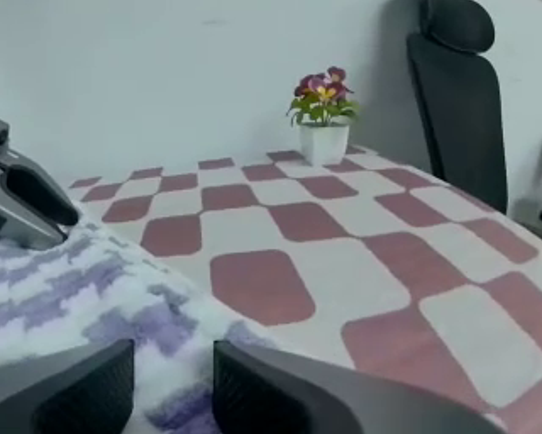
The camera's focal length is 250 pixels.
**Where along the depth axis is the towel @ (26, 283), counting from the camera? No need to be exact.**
5 inches, roughly.

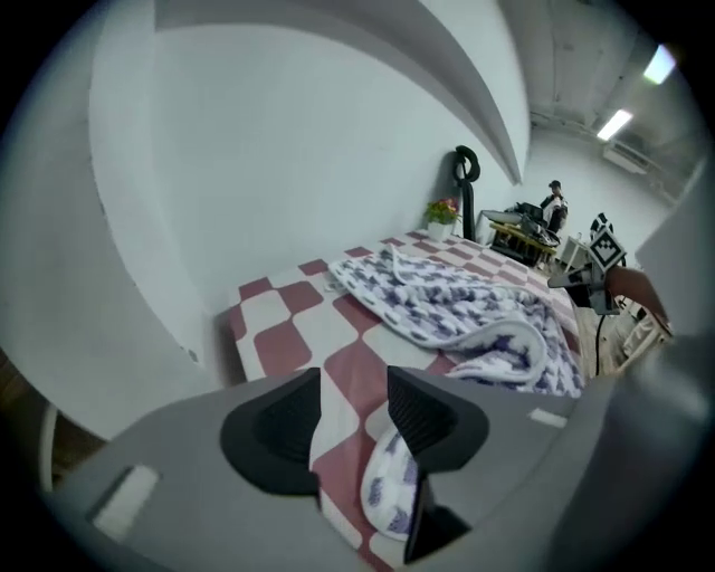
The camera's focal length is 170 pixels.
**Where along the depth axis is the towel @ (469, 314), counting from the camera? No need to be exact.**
10 inches, roughly.

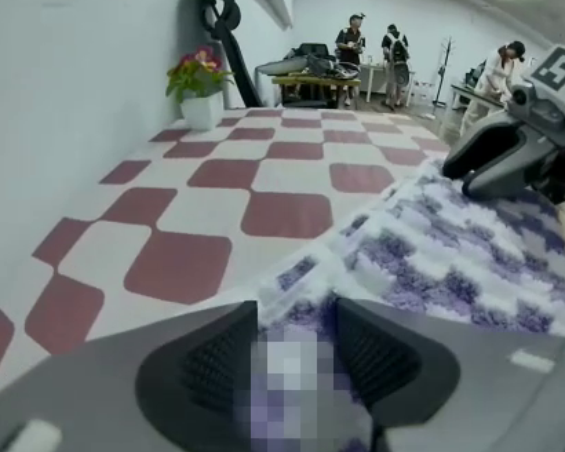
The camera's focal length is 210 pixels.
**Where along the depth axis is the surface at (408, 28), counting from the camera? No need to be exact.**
106 inches, roughly.

